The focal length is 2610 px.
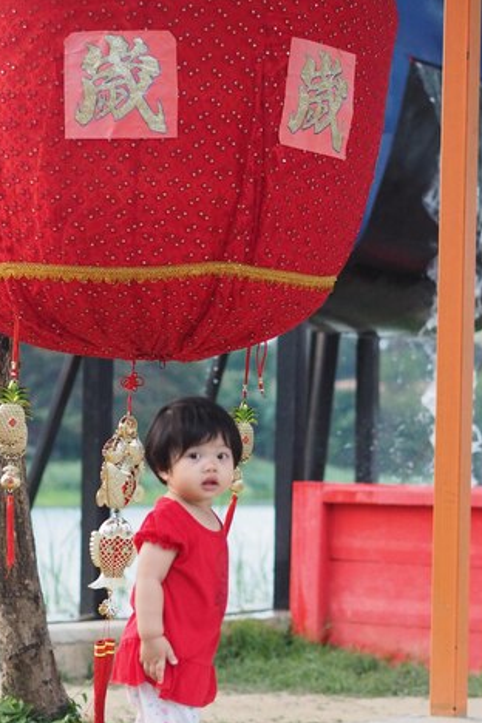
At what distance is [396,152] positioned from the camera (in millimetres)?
11635

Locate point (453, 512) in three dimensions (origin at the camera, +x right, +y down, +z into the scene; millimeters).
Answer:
(644, 456, 7914)

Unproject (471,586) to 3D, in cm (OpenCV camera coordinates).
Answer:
(94, 91, 1059)

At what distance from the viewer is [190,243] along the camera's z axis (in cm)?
501

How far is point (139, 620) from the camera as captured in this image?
480 cm

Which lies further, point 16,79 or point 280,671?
point 280,671

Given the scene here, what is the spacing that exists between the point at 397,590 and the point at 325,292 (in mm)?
5663

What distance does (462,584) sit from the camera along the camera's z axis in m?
7.93

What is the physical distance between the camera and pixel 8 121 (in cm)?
499

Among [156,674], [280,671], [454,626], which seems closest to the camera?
[156,674]

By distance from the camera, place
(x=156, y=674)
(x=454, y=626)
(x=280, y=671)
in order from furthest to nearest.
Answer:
1. (x=280, y=671)
2. (x=454, y=626)
3. (x=156, y=674)

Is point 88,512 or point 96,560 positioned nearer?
point 96,560

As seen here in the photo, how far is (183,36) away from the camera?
4.91 m

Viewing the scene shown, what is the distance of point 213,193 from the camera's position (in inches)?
197

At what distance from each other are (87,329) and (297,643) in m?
6.29

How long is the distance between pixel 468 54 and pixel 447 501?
137 centimetres

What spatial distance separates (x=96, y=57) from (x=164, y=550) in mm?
932

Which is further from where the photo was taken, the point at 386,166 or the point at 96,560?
the point at 386,166

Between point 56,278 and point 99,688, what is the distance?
99cm

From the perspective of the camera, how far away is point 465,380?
26.1 feet

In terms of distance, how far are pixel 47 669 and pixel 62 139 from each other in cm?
301

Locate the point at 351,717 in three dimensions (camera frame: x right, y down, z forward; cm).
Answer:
(39, 125, 916)

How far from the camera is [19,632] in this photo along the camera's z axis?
7599 millimetres
